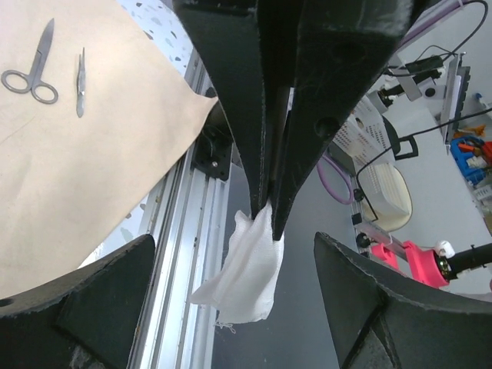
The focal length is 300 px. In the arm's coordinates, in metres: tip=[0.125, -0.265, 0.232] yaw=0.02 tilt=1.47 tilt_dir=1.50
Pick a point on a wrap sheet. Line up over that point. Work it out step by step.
Wrap sheet: at (74, 173)
Where the gripper would land: (234, 236)
Gap right in the picture ≈ -0.051 m
Gap up in the picture ≈ 0.138 m
Picture right, in the arm's axes = (cos(yaw), sin(yaw)) = (cos(0.02), sin(0.02)) = (1.000, 0.020)
Picture up, in the arm's axes = (-sin(yaw), cos(yaw)) = (-0.020, 1.000)
Move = gap right × picture right + gap up × picture up = -0.051 × (1.000, 0.020) + 0.138 × (-0.020, 1.000) = (-0.054, 0.137) m
Target = tip + move = (0.125, -0.265) + (-0.054, 0.137) = (0.071, -0.128) m
Distance to move = √((-0.054)² + 0.137²) = 0.147 m
Lined up before moving (within 0.02 m)? 0.147 ≥ 0.02, so no
